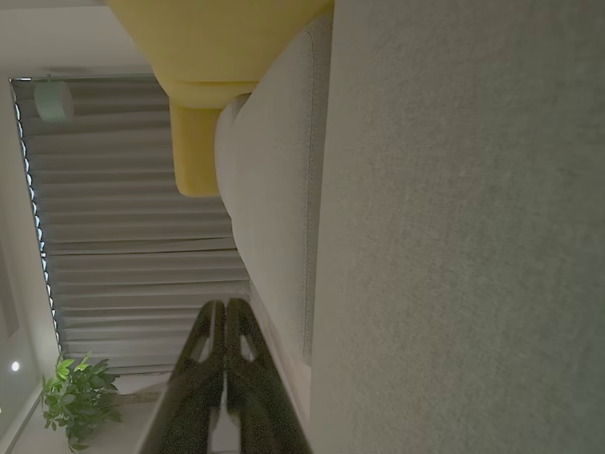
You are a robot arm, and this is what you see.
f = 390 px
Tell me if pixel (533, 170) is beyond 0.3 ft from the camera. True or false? True
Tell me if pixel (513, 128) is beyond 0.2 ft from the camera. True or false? True
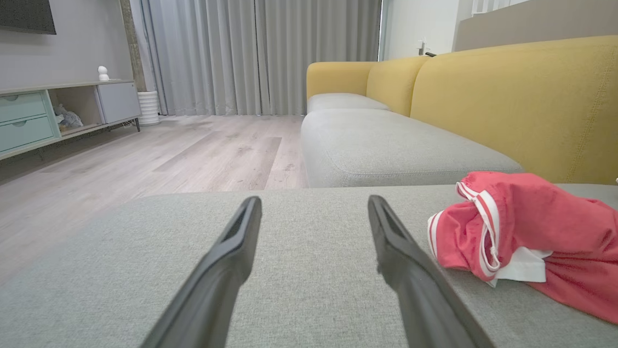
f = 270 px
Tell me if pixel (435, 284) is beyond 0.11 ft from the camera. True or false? True
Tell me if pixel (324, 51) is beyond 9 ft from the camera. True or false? True
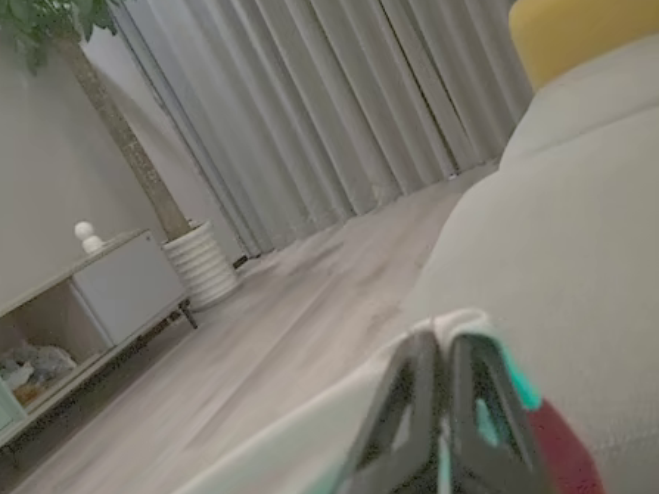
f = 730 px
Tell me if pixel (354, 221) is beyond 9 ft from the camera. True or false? True
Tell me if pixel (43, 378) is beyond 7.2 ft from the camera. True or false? True
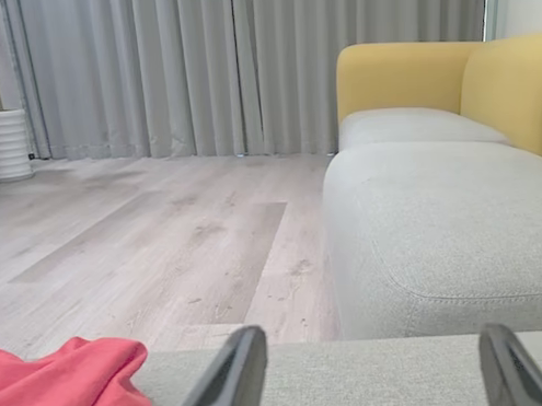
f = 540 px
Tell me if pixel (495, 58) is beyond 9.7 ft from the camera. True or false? False
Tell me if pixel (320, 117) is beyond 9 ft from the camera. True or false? True
